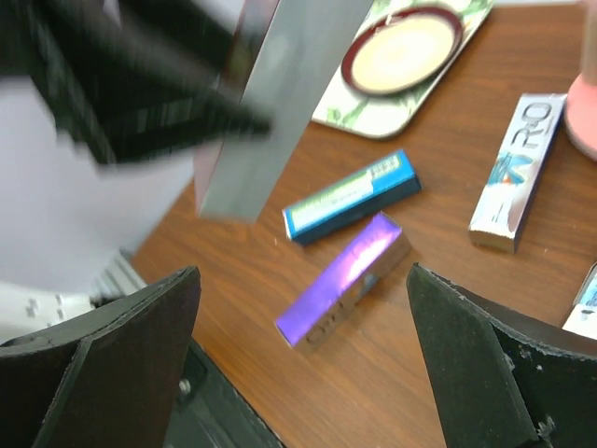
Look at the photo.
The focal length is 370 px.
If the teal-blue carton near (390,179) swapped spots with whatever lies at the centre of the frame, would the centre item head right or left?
Right.
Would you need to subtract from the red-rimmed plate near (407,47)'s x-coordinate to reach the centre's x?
Yes.
